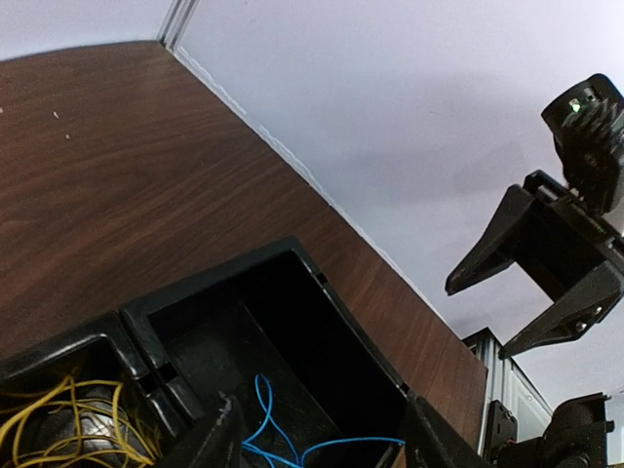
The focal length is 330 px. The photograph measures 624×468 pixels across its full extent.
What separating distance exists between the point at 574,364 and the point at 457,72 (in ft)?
1.605

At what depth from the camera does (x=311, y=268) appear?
20.3 cm

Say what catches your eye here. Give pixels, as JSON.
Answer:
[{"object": "blue cable", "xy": [278, 439]}]

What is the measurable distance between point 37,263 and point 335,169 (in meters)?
0.373

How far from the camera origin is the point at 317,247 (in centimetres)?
34.4

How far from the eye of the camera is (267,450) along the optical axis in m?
0.189

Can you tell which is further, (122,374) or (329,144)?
(329,144)

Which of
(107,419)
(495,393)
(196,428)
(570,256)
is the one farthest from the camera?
(495,393)

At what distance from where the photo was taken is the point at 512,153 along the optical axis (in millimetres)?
334

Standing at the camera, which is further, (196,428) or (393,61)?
(393,61)

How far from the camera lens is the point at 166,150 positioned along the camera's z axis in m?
0.293

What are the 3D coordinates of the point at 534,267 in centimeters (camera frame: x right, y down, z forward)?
(15.2, 1.7, 19.9)

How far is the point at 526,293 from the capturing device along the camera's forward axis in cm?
40.6

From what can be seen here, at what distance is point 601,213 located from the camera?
147mm

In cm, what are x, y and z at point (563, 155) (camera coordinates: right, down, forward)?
(12.7, -4.6, 13.5)

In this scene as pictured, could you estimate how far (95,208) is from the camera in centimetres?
21.4

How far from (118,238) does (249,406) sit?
0.508 feet

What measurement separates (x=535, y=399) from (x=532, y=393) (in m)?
0.012
